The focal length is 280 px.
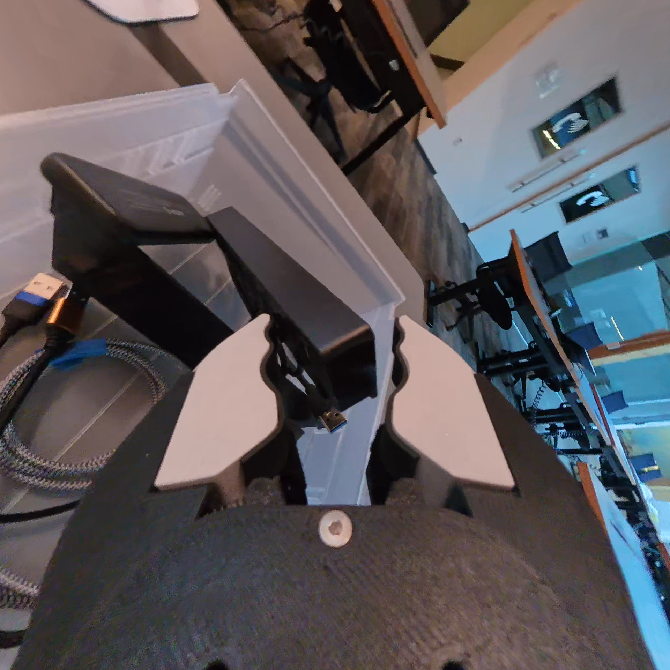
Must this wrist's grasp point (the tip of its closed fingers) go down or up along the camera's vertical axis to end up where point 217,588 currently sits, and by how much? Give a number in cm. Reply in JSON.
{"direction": "down", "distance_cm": 4.7}

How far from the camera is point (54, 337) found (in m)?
0.147

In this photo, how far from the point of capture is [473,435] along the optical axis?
7.2cm

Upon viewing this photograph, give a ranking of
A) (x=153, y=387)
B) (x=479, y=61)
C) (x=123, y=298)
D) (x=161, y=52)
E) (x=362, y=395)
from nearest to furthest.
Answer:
(x=362, y=395)
(x=123, y=298)
(x=153, y=387)
(x=161, y=52)
(x=479, y=61)

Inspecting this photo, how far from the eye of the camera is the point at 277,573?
0.146ft

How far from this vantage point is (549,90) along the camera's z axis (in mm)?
3222

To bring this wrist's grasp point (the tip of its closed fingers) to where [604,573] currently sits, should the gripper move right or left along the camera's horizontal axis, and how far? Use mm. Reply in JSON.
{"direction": "right", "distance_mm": 47}

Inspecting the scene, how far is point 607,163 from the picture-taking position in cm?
354.5

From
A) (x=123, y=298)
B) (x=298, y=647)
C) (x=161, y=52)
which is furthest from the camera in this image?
(x=161, y=52)

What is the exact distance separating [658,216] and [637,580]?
4950 millimetres

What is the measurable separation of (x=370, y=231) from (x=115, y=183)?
0.428 meters

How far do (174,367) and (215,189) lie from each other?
0.516 ft

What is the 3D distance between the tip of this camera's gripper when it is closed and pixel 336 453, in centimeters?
9.4

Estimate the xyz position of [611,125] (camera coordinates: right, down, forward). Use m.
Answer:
(3.237, -2.453, 3.290)

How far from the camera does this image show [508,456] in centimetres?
6.7

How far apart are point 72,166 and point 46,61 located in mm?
188

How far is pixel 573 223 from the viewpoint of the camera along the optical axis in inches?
162.38

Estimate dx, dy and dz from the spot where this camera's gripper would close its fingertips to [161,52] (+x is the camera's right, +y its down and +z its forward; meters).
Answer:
(-0.172, -0.273, 0.135)

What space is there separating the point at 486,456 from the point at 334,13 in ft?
6.991

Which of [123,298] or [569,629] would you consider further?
[123,298]

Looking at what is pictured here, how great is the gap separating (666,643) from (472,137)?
4636 millimetres

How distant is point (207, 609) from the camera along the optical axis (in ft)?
0.134

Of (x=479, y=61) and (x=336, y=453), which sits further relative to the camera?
(x=479, y=61)

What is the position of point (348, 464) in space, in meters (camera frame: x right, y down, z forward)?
(0.008, 0.079, 0.172)

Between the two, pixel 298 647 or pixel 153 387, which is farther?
pixel 153 387

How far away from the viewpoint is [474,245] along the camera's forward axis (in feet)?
15.371

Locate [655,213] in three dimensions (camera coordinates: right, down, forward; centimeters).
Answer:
(436.1, -165.9, 382.4)
